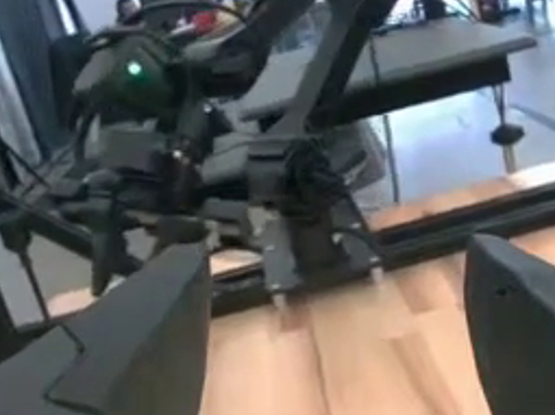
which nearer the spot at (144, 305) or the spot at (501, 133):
the spot at (144, 305)
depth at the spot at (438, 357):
58.6 centimeters
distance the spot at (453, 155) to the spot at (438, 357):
281.5 centimeters
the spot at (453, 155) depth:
329.0 centimeters
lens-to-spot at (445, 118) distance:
390.0 centimeters
